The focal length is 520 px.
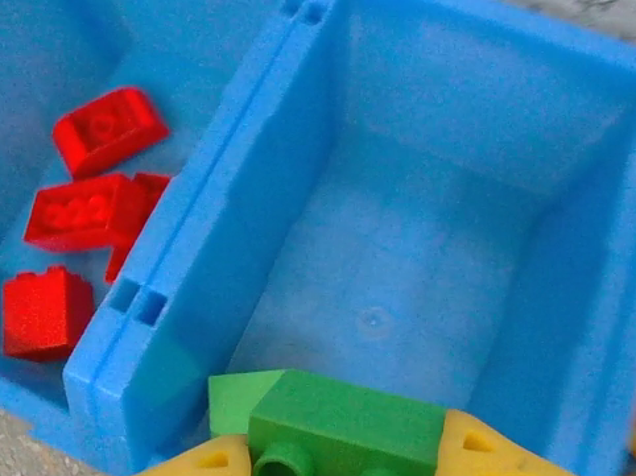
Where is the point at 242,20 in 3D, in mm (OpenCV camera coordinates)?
(-40, -116, 280)

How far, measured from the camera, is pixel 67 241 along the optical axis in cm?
27.4

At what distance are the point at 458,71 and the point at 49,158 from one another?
0.783ft

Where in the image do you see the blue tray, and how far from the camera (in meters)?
(281, 103), 0.204 meters

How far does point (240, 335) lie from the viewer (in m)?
0.276

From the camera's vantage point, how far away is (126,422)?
0.175 meters

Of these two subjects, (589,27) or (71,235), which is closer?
(71,235)

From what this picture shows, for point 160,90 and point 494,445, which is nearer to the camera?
point 494,445

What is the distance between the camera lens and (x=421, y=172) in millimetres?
308

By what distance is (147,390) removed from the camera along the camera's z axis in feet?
0.598

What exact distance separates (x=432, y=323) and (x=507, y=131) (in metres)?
0.108

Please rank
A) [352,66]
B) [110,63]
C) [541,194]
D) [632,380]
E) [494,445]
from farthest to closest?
[110,63] → [541,194] → [352,66] → [632,380] → [494,445]

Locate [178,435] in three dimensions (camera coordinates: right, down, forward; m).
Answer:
(-0.064, 0.092, 0.235)

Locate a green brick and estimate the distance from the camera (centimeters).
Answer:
(347, 423), 8.2 centimeters

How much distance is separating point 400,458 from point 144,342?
0.388ft

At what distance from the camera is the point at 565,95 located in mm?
226

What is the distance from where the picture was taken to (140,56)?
33.9 cm

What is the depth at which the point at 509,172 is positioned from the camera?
0.954 feet

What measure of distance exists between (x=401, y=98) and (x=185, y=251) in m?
0.153
